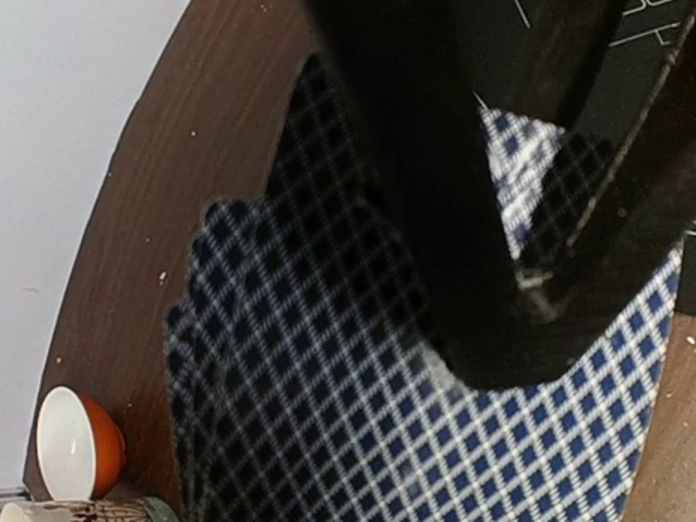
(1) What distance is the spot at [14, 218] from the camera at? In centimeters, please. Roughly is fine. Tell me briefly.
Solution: 48 centimetres from the camera.
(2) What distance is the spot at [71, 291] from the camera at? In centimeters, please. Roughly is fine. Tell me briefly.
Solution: 53 centimetres from the camera.
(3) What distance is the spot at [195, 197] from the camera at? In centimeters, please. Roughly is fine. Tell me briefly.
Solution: 44 centimetres from the camera.
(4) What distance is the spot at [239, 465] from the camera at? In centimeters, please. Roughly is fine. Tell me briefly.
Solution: 6 centimetres from the camera.
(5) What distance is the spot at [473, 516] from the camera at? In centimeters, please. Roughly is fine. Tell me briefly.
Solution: 6 centimetres from the camera.
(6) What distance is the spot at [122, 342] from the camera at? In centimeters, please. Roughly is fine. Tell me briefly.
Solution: 46 centimetres from the camera.
